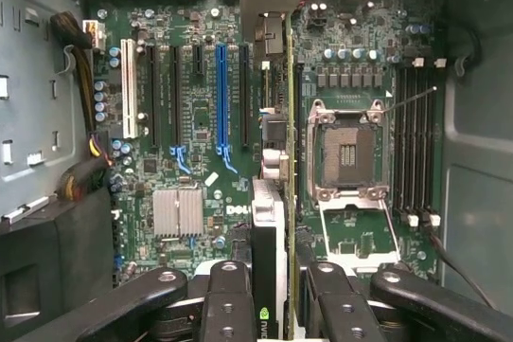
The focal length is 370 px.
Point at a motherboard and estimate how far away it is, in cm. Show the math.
Pixel: (190, 99)
Edge pixels: (108, 131), (440, 126)
Apparent size = sqrt((440 - 108)^2 + (131 - 126)^2) = 332 px
Real size: about 30.7 cm
Depth = focal length * real size / apparent size = 370 * 30.7 / 332 = 34.2 cm
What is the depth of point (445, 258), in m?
0.313
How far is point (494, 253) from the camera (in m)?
0.285
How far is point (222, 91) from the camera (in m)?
0.333
